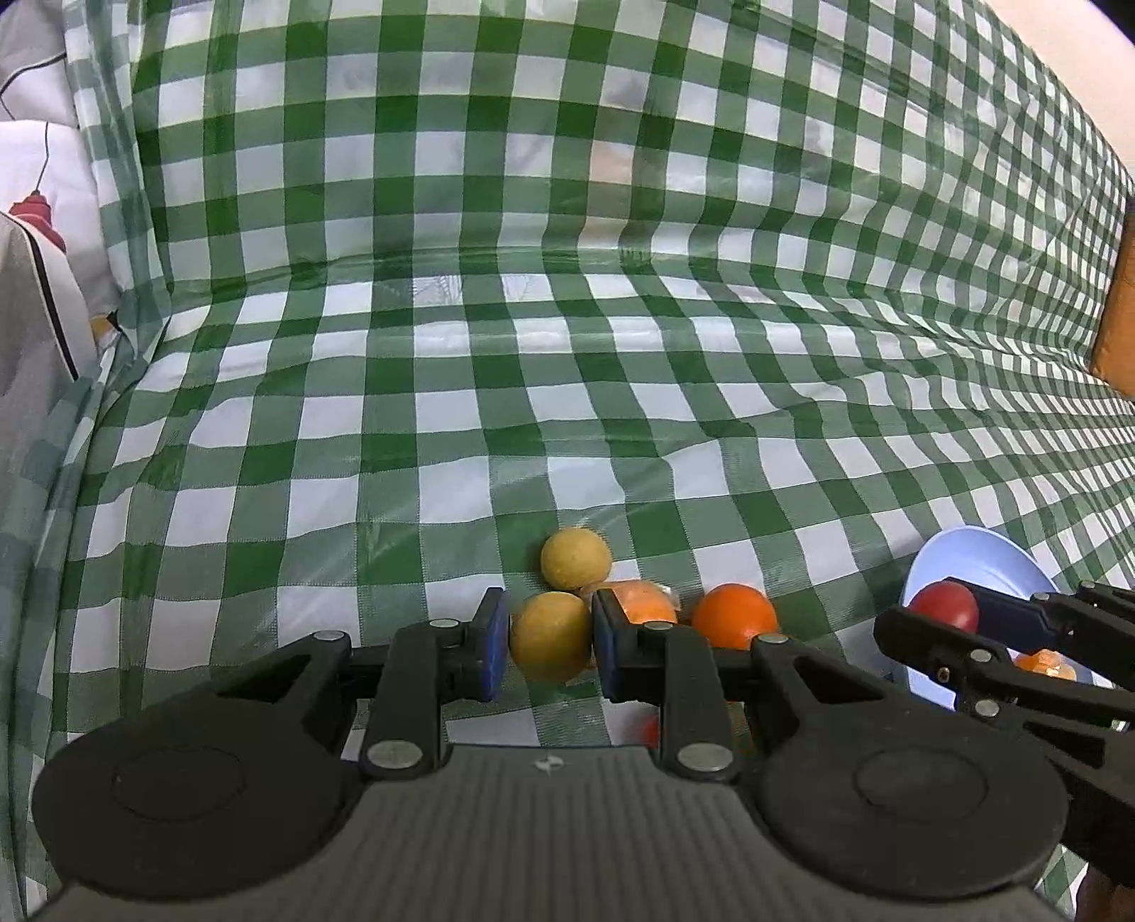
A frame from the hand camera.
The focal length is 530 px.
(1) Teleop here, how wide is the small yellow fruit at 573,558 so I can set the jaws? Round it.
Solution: 1 inch
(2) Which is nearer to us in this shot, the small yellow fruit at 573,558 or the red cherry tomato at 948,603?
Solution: the red cherry tomato
